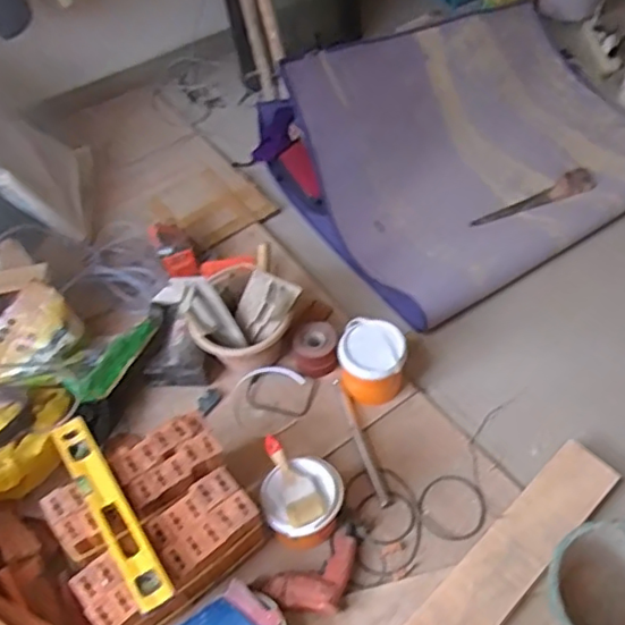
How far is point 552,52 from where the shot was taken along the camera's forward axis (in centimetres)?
243.7

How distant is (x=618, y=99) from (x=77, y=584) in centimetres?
226.9

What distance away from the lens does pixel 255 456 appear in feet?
5.059

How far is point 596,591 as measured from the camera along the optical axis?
125.7cm

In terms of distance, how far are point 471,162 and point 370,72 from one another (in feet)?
1.393

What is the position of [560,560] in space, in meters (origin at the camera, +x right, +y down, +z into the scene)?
(0.503, 0.502, 1.253)

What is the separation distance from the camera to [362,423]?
1.621m

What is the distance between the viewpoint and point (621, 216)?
2.040 m

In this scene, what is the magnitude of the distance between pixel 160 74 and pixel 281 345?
1.220 m

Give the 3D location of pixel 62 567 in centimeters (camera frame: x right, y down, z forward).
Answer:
(-52.0, 54.1, 140.6)

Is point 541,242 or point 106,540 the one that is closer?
point 106,540

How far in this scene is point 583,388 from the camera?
172.6 cm

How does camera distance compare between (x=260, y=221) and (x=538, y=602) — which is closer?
(x=538, y=602)

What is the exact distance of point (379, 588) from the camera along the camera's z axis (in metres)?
1.386

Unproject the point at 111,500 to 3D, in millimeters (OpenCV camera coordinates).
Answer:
(-381, 366, 1286)

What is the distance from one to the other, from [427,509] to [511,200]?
1.046 m

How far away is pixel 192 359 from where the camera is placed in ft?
5.525

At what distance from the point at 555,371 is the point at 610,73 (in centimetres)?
130.9

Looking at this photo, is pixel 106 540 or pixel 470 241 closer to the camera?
pixel 106 540

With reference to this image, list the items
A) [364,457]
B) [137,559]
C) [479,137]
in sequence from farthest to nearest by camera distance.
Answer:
1. [479,137]
2. [364,457]
3. [137,559]

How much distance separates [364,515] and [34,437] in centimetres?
75.2

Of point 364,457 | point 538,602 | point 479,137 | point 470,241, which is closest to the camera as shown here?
point 538,602

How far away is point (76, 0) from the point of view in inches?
77.11
